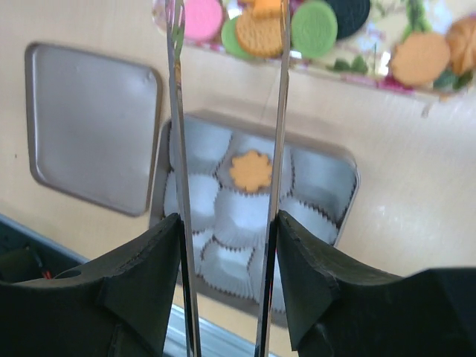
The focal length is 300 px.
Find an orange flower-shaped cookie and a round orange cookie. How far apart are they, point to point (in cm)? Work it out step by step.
Orange flower-shaped cookie: pixel (250, 171), depth: about 29.8 cm
Round orange cookie: pixel (258, 35), depth: about 25.1 cm
Difference in the image plane: about 11.6 cm
Depth difference = 29.8 - 25.1 = 4.7 cm
Distance = sqrt(difference in the image plane^2 + depth difference^2) = sqrt(11.6^2 + 4.7^2) = 12.5 cm
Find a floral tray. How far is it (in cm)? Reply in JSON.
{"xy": [359, 59], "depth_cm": 25.8}
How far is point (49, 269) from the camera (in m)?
0.450
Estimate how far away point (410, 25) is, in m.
0.240
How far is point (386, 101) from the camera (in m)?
0.264
